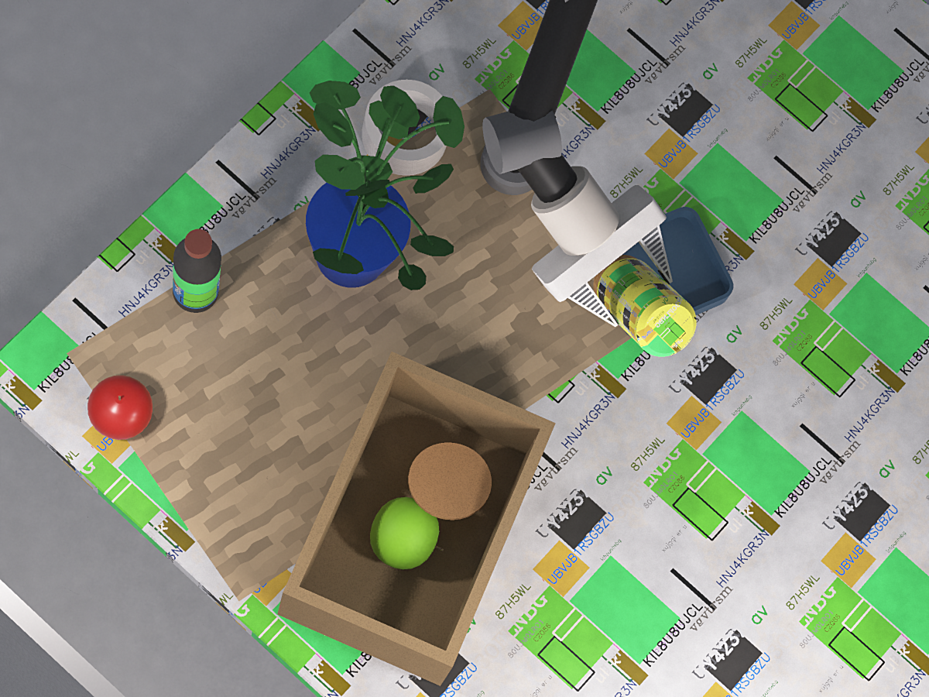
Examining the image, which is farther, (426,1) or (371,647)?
(426,1)

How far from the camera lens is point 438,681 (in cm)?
281.0

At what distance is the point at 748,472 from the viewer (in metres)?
2.944

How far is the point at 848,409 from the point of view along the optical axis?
2.983 meters

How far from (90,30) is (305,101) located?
0.964 metres

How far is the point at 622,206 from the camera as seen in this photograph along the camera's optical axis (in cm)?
261.1

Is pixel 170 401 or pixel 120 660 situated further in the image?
pixel 120 660

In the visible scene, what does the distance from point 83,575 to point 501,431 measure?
0.989 metres

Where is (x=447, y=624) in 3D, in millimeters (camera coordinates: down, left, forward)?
(312, 19, 2845)

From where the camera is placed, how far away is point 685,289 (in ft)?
9.841

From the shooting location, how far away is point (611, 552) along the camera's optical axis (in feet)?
9.502

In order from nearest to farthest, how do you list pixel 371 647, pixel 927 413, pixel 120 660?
pixel 371 647 → pixel 927 413 → pixel 120 660

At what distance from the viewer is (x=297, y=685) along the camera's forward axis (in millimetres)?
3617

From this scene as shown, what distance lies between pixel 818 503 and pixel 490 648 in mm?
428

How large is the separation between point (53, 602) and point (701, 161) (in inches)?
47.02

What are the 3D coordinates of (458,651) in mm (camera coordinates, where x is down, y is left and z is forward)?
(327, 6, 2718)

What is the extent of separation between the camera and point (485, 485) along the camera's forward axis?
2.825 meters

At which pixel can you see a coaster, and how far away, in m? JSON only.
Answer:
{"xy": [450, 481], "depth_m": 2.823}
